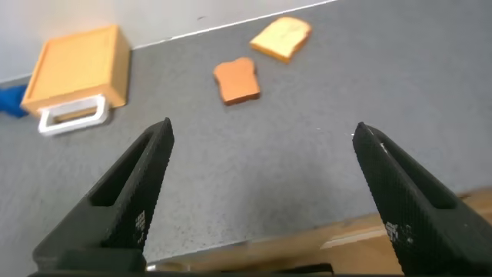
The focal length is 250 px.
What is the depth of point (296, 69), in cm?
56.9
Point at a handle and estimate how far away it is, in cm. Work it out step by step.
Location: (48, 129)
Edge pixels: (39, 123), (108, 107)
Span in the image = sqrt((108 - 39)^2 + (123 - 107)^2) = 71 px
Actual span: about 15.3 cm
Distance from the camera = focal length * actual span / span in the image = 250 * 15.3 / 71 = 53.9 cm
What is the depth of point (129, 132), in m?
0.545
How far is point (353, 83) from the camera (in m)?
0.528
